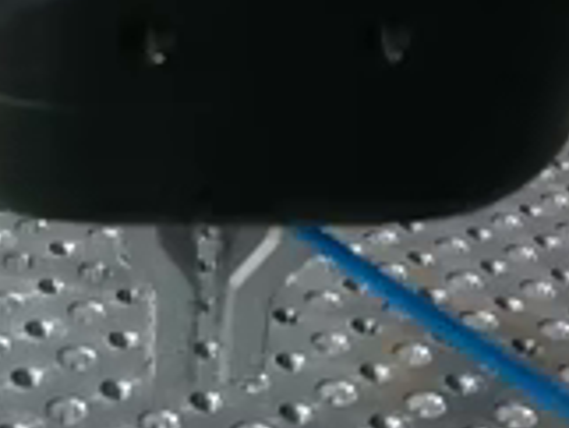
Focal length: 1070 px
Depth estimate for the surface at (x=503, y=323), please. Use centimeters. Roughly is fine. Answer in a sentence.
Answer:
The estimated depth of the surface at (x=503, y=323) from the camera is 29 cm.
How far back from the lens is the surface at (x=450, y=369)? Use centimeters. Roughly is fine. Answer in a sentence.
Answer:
The estimated depth of the surface at (x=450, y=369) from the camera is 26 cm.
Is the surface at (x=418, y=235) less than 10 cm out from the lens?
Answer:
No.
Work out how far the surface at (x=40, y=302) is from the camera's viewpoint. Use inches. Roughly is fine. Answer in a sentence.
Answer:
In camera coordinates, the surface at (x=40, y=302) has a depth of 10 in.
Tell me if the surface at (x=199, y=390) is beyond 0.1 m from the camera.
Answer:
Yes.
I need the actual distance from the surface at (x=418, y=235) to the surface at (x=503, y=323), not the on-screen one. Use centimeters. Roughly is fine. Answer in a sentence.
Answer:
The segment joining the surface at (x=418, y=235) and the surface at (x=503, y=323) has a length of 5 cm.
